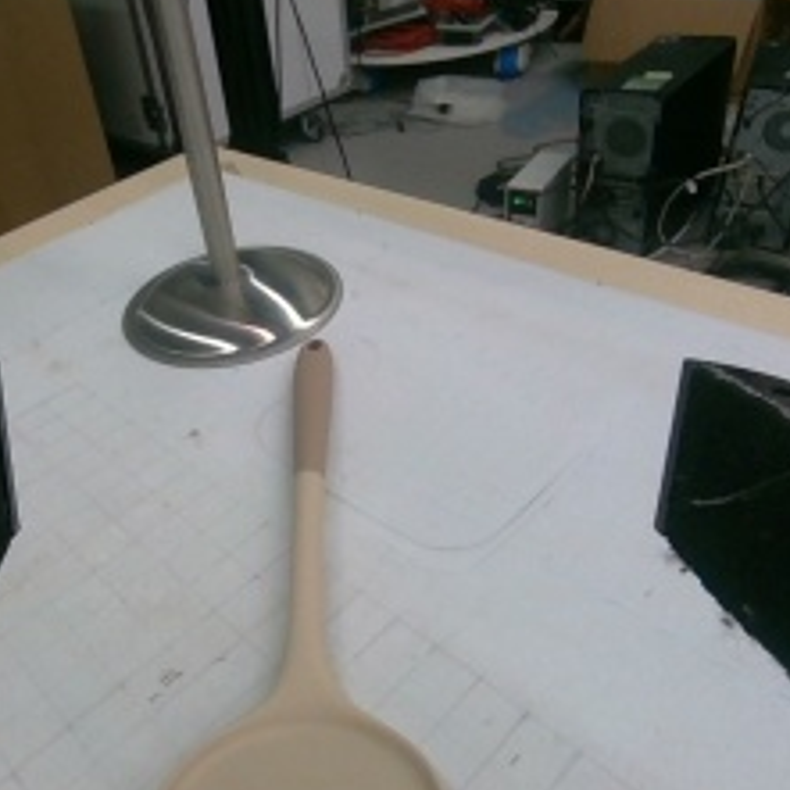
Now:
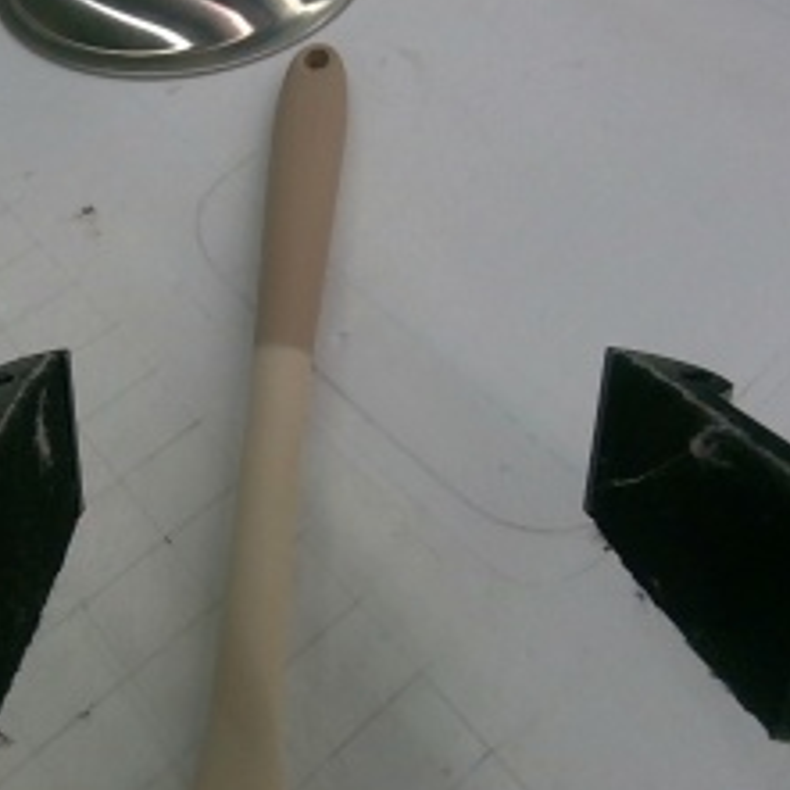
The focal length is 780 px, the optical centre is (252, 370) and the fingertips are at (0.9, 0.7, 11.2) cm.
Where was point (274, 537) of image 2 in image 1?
[313, 564]
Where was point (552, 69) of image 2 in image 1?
[446, 339]
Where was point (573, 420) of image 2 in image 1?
[468, 500]
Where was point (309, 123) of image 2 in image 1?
[312, 374]
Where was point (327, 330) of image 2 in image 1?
[332, 473]
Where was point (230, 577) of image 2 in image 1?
[292, 587]
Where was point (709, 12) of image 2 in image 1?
[531, 303]
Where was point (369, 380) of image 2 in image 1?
[357, 494]
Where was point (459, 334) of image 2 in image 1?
[404, 467]
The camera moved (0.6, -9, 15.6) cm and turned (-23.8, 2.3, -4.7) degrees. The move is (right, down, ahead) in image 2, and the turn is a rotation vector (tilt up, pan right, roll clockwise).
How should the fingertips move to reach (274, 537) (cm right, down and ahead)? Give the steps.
In image 1: (313, 564)
Lens distortion: small
Corrected for the turn = (313, 564) rotated by (23.8, -2.3, 4.7) degrees = (278, 238)
Shift in y = 238 − 537 = -299 px
Pixels from centre = 238 − 370 = -132 px
Depth = (focal length × move down − pixels from centre × move ahead) / shift = (780 × (-9) − (-132) × 15.6) / (-299) = (-7020 − (-2059.2)) / (-299) = -4960.8 / (-299) = 16.6 cm
Right of the camera = (x − centre x) × depth / focal length = (274 − 252) × 16.6 / 780 = 0.5 cm
Down from the camera = (y − centre y) × depth / focal length = (537 − 370) × 16.6 / 780 = 3.6 cm
From the fingertips = (right, down, depth) − fingertips = (0.5, 3.6, 16.6) − (0.9, 0.7, 11.2) = (-0.4, 2.9, 5.4) cm
Between the fingers? no
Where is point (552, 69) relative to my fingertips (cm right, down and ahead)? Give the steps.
In image 1: (446, 339)
Lens distortion: small
Corrected for the turn = (446, 339) rotated by (23.8, -2.3, 4.7) degrees = (448, 8)
Shift in x = 448 − 552 = -104 px
Pixels from centre = 448 − 252 = 196 px
Depth = (focal length × move right − pixels from centre × move ahead) / shift = (780 × 0.6 − 196 × 15.6) / (-104) = (468 − 3057.6) / (-104) = -2589.6 / (-104) = 24.9 cm
Right of the camera = (x − centre x) × depth / focal length = (552 − 252) × 24.9 / 780 = 9.6 cm
Down from the camera = (y − centre y) × depth / focal length = (69 − 370) × 24.9 / 780 = -9.6 cm
From the fingertips = (right, down, depth) − fingertips = (9.6, -9.6, 24.9) − (0.9, 0.7, 11.2) = (8.7, -10.3, 13.7) cm
Between the fingers? no
